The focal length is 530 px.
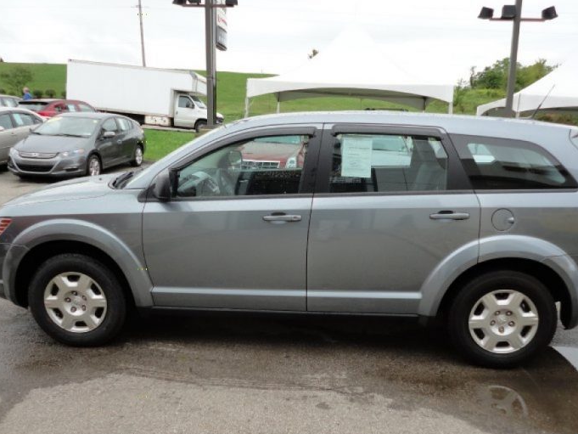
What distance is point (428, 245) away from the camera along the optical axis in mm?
3516

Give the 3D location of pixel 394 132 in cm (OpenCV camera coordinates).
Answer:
(73, -58, 367)

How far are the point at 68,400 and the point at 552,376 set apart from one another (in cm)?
315

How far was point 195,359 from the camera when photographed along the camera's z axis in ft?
12.4

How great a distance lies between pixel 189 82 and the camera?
28.2 metres

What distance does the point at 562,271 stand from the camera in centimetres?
343

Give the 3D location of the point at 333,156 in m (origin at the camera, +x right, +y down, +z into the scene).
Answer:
(0.31, -0.42, 3.67)

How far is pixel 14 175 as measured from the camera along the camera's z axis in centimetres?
1290

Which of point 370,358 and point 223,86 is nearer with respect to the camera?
point 370,358

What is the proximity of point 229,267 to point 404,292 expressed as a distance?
1.21 meters

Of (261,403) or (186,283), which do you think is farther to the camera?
(186,283)

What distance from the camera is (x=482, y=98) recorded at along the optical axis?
43955 millimetres

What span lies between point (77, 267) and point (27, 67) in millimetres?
72924

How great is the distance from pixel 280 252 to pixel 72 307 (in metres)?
1.58

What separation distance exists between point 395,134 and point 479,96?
45585 millimetres

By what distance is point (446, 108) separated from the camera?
3665 cm

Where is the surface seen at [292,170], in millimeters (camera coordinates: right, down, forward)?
(25, -325, 3714)

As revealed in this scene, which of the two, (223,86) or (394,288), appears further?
(223,86)

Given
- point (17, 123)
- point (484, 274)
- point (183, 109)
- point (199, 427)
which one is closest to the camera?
point (199, 427)

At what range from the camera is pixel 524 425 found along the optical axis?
2.97 metres

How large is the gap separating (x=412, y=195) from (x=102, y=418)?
2.34 metres

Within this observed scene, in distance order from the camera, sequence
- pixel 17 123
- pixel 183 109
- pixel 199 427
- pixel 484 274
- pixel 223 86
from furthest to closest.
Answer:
pixel 223 86, pixel 183 109, pixel 17 123, pixel 484 274, pixel 199 427

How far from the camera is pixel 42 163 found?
11.5 meters
